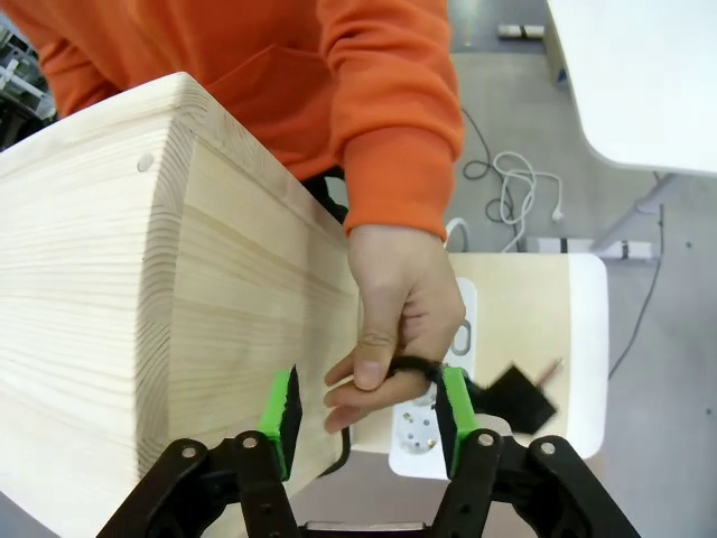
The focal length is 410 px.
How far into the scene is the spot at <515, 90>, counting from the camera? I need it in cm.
About 138.9 centimeters.
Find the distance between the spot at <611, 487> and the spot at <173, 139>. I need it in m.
1.478 meters or so.
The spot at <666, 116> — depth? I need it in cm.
40.5 centimeters or so.
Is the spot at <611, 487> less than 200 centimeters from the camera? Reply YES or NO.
YES.
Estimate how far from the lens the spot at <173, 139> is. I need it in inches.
Depth: 5.2 inches.
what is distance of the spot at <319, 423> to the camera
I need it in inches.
The depth is 11.3 inches.
